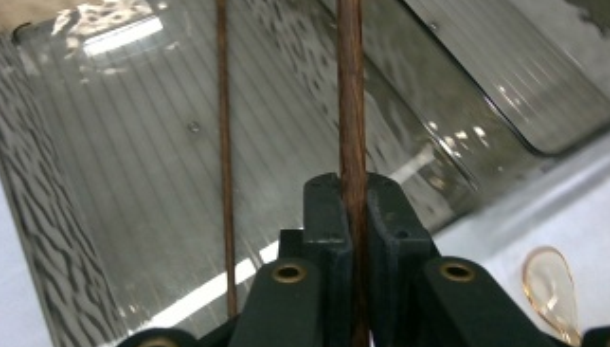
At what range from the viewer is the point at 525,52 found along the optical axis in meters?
0.29

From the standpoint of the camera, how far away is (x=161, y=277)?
20.9 centimetres

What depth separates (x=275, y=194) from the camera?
0.23 m

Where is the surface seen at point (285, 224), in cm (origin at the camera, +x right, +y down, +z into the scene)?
(-1.1, 2.8, 22.5)

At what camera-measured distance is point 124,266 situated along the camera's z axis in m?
0.21

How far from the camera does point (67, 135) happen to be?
0.794 ft

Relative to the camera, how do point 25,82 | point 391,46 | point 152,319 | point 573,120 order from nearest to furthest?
point 152,319 < point 391,46 < point 25,82 < point 573,120

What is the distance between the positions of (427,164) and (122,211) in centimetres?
16.0

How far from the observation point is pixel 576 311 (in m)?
0.21

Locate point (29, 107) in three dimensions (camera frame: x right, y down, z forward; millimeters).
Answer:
(-150, -36, 227)

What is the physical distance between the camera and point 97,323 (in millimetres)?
161

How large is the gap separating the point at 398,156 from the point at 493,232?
0.274 ft

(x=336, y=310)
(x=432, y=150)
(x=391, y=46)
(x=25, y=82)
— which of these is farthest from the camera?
(x=25, y=82)

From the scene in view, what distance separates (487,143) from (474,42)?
0.456ft

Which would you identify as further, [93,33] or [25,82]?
[93,33]

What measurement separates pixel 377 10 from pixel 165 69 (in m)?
0.14

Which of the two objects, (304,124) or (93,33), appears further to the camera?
(93,33)

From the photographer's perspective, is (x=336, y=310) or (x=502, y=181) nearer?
(x=336, y=310)

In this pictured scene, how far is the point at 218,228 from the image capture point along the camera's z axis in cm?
22.2

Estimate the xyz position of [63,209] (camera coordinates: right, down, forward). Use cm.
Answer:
(-11.3, 1.7, 19.4)

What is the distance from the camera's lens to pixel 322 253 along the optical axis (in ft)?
0.26

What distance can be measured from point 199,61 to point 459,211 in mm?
193
